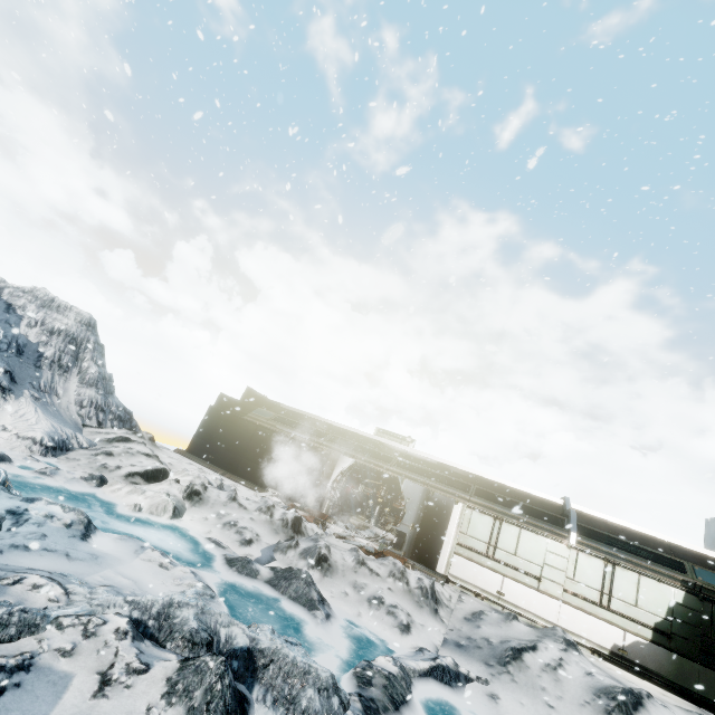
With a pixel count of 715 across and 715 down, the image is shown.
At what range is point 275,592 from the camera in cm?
844

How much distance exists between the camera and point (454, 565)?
1337cm

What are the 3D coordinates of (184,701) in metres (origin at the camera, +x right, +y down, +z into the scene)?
(-1.82, 3.62, 3.76)

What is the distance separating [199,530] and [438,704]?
745 centimetres

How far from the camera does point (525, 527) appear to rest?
13.2 metres

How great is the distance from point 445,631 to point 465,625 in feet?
3.04

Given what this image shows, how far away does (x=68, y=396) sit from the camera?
1608 centimetres

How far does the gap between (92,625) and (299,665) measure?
9.04 ft

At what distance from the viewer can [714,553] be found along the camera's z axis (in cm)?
1362

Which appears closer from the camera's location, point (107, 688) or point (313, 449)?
point (107, 688)

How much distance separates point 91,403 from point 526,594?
64.5 feet

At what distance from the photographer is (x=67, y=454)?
12.4 metres

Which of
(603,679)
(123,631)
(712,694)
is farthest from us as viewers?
(712,694)

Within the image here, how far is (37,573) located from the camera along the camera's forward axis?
500cm

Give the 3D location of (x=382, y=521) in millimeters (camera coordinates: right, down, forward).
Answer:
(1491, 9707, 21203)

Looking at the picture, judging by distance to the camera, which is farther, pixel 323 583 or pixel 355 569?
pixel 355 569

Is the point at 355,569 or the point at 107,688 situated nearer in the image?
the point at 107,688

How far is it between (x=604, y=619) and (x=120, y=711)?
45.7 ft

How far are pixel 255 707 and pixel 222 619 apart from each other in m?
1.28

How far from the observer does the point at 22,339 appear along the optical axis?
15758 millimetres

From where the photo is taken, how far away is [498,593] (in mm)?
12609

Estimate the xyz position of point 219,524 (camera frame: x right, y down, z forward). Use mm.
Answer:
(-4285, 5187, 11102)

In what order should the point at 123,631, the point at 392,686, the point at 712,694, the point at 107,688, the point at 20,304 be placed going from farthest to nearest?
the point at 20,304 > the point at 712,694 > the point at 392,686 > the point at 123,631 > the point at 107,688
